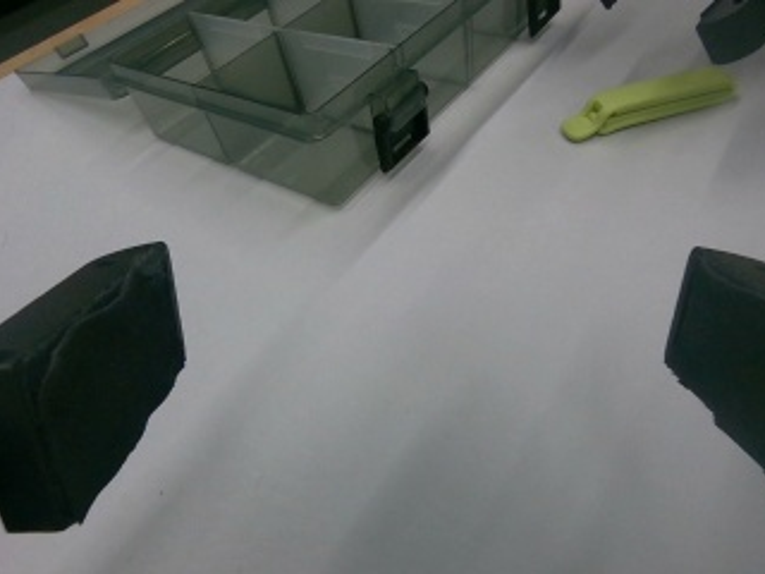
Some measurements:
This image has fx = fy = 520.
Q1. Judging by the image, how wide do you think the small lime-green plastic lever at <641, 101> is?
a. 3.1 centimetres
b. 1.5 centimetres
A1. b

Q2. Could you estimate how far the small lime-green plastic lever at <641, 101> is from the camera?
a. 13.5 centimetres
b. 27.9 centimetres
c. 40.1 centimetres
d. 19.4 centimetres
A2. d

